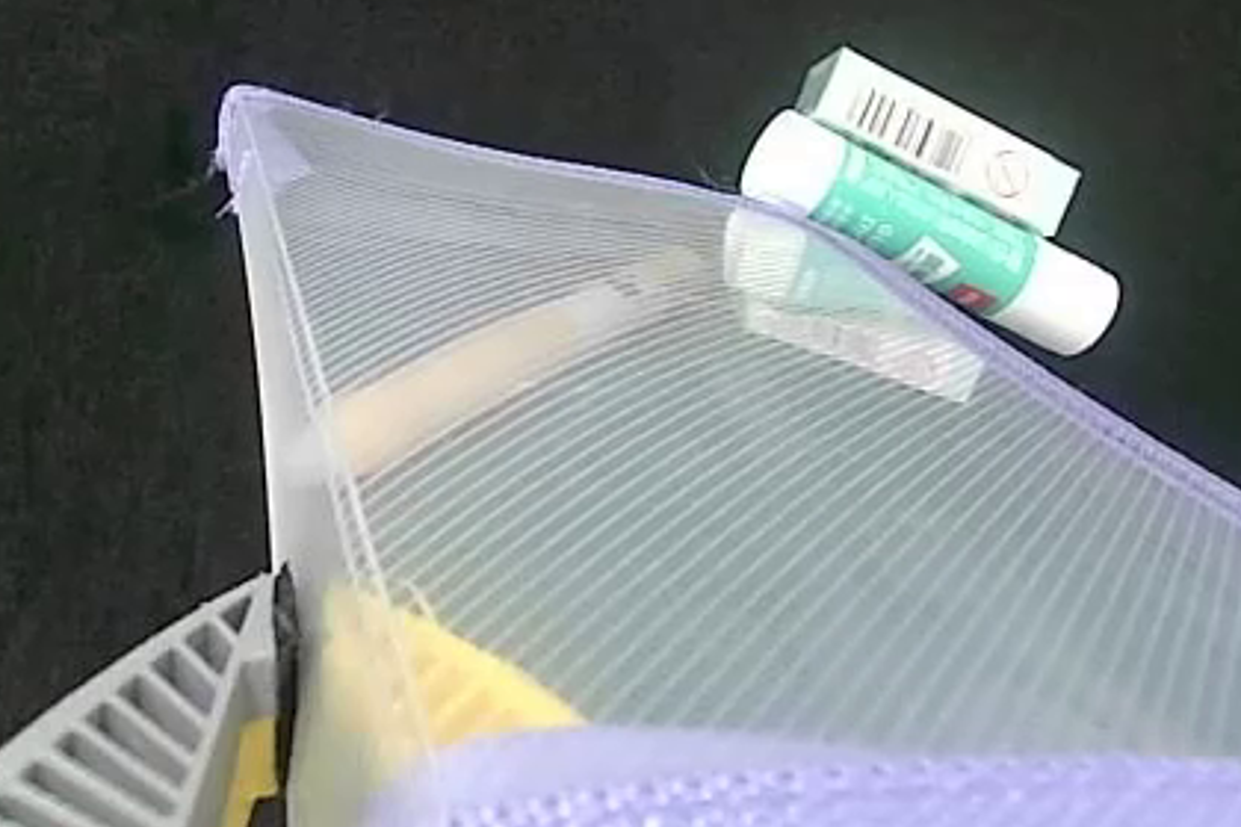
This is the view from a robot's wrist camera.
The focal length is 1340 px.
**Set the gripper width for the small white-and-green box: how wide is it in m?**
0.016 metres

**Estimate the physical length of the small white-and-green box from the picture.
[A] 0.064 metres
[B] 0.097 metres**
A

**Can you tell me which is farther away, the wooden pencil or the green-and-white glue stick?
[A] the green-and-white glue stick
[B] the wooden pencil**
A

